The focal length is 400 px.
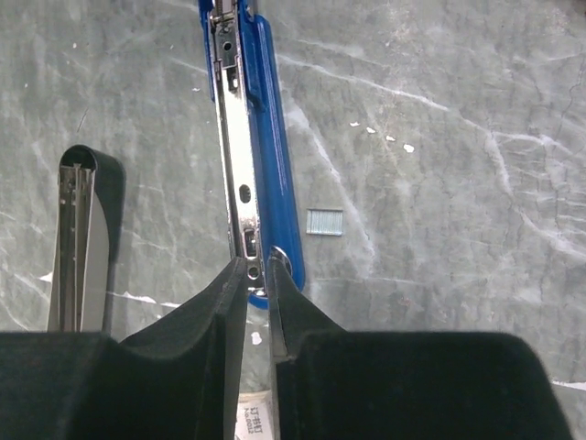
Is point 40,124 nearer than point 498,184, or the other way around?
point 498,184

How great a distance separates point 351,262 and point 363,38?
113mm

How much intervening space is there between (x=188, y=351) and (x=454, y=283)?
16.4 cm

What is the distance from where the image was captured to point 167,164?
0.745ft

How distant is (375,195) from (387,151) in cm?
2.2

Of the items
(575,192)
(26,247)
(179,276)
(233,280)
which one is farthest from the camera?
(26,247)

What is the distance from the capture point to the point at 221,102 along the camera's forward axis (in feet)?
0.630

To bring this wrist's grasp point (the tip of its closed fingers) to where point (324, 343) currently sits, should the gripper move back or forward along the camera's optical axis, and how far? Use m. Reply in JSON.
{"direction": "back", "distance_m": 0.115}

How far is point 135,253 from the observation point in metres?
0.234

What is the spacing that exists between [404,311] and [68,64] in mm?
246

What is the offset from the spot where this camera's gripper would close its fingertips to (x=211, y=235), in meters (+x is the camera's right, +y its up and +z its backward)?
(-0.032, 0.009, -0.074)

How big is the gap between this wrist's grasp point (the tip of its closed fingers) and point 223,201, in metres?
0.081

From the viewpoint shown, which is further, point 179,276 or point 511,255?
point 179,276

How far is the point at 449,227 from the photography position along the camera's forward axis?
19.5 centimetres

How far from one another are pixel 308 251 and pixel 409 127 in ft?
0.262

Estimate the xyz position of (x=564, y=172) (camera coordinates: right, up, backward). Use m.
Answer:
(0.121, 0.021, -0.183)

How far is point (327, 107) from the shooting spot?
0.205 meters

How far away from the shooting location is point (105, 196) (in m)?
0.220

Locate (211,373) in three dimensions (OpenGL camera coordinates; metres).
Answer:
(-0.016, -0.029, -0.075)

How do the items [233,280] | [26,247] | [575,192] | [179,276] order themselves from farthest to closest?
[26,247] → [179,276] → [575,192] → [233,280]

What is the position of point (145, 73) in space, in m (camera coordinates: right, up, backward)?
(-0.087, 0.086, -0.228)

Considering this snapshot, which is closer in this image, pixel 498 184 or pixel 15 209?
pixel 498 184

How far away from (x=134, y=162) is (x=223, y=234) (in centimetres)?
7.1

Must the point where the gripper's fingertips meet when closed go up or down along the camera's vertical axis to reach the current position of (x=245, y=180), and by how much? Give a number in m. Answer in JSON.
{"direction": "up", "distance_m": 0.037}

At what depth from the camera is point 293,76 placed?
208mm

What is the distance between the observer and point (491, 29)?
18.7cm

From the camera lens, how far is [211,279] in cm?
22.4
